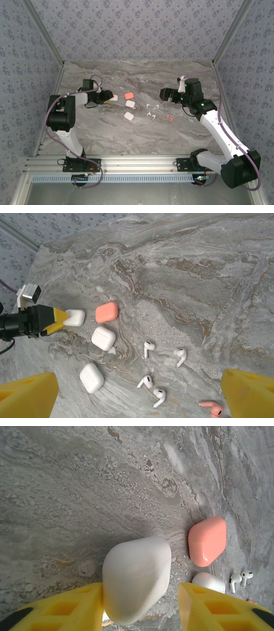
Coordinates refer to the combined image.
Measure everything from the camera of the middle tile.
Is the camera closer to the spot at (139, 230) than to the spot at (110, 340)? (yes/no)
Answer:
no
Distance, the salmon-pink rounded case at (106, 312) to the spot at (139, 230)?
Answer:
0.257 meters
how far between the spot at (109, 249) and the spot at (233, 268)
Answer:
0.344 meters
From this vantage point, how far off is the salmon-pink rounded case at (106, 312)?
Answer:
0.388 meters
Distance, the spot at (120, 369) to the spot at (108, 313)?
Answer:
0.125 meters
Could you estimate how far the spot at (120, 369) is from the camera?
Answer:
0.343 meters
